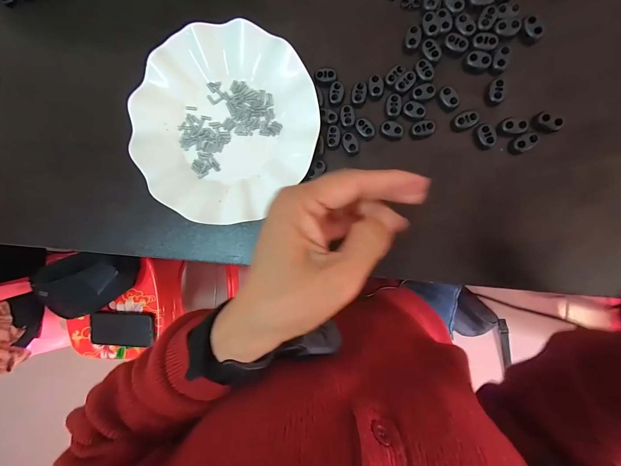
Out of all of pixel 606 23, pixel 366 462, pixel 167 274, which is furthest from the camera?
pixel 167 274

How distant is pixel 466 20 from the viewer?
0.25 m

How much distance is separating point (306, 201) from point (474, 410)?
0.18 meters

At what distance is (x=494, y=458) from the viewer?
165mm

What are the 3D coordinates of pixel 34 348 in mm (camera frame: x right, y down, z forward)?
(-817, 339, 841)

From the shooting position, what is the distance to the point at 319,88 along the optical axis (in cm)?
27.3

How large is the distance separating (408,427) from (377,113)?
251 millimetres

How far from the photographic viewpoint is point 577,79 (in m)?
0.24

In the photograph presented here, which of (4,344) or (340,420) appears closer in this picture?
(340,420)

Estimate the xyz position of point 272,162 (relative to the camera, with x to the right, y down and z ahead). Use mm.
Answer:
(-37, -70, 278)

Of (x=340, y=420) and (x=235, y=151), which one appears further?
(x=235, y=151)

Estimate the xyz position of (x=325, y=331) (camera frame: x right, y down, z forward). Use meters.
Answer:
(0.011, 0.072, 0.209)

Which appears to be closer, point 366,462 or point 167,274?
point 366,462

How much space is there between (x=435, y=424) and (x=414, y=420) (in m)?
0.01

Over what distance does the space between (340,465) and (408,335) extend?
0.528ft

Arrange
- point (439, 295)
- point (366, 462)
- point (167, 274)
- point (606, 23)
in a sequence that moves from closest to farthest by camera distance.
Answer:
point (366, 462) → point (606, 23) → point (439, 295) → point (167, 274)

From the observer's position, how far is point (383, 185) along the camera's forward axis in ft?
0.53

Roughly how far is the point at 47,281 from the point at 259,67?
0.70 meters

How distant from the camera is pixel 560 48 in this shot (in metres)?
0.25

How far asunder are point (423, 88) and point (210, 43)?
203 millimetres

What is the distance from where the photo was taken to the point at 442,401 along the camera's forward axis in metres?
0.19

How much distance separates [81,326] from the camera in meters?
0.69

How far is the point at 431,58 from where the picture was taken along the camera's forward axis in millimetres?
256
